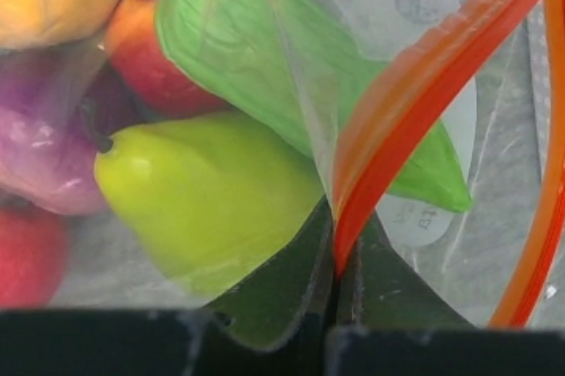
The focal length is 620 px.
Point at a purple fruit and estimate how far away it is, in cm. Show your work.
Location: (14, 124)
Edge pixels: (9, 192), (63, 51)
Span in pixels = sqrt((63 - 9)^2 + (192 - 51)^2) = 151 px
Real span ≈ 5.6 cm
Distance from the camera = focal length * real span / span in pixels = 620 * 5.6 / 151 = 23.0 cm
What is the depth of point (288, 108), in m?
0.216
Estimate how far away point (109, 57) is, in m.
0.234
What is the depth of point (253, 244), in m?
0.218
